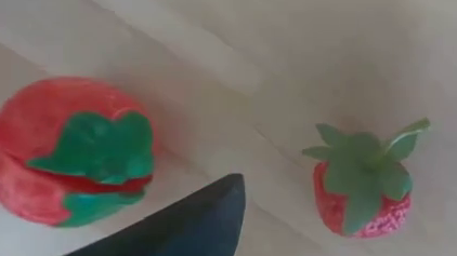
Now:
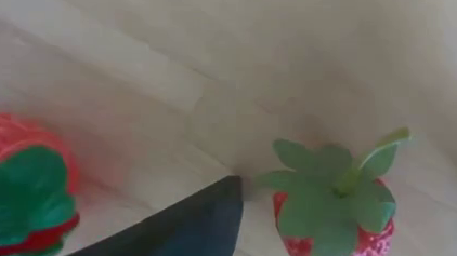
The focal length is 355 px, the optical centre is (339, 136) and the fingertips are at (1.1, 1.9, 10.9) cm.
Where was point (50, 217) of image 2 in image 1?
[138, 170]
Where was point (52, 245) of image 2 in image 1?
[138, 192]
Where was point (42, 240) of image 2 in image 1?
[133, 186]
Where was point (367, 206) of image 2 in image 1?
[391, 181]
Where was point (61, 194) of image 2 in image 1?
[147, 153]
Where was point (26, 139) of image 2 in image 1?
[129, 107]
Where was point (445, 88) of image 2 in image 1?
out of view
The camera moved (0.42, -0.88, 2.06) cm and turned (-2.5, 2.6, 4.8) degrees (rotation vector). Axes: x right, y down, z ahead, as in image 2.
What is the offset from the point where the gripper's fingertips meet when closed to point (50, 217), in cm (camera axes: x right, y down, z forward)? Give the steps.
In image 1: (138, 170)
Lens distortion: small
Without the rotation = (138, 170) rotated by (2.5, -2.6, -4.8) degrees = (120, 173)
Parallax in x = 120 − 50 = 70 px
Pixels from centre = 120 − 339 = -219 px
Depth = (focal length × move right − pixels from centre × move ahead) / parallax = (355 × 0.42 − (-219) × 2.06) / 70 = (149.1 − (-451.14)) / 70 = 600.24 / 70 = 8.6 cm
Right of the camera = (x − centre x) × depth / focal length = (50 − 339) × 8.6 / 355 = -7.0 cm
Down from the camera = (y − centre y) × depth / focal length = (217 − 136) × 8.6 / 355 = 2.0 cm
Offset = (right, down, depth) − fingertips = (-7.0, 2.0, 8.6) − (1.1, 1.9, 10.9) = (-8.1, 0.1, -2.3) cm
Between the fingers? no
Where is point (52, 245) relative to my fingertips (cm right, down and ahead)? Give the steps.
In image 1: (138, 192)
Lens distortion: small
Without the rotation = (138, 192) rotated by (2.5, -2.6, -4.8) degrees = (123, 195)
Parallax in x = 123 − 52 = 71 px
Pixels from centre = 123 − 339 = -216 px
Depth = (focal length × move right − pixels from centre × move ahead) / parallax = (355 × 0.42 − (-216) × 2.06) / 71 = (149.1 − (-444.96)) / 71 = 594.06 / 71 = 8.4 cm
Right of the camera = (x − centre x) × depth / focal length = (52 − 339) × 8.4 / 355 = -6.8 cm
Down from the camera = (y − centre y) × depth / focal length = (245 − 136) × 8.4 / 355 = 2.6 cm
Offset = (right, down, depth) − fingertips = (-6.8, 2.6, 8.4) − (1.1, 1.9, 10.9) = (-7.9, 0.7, -2.5) cm
Between the fingers? no
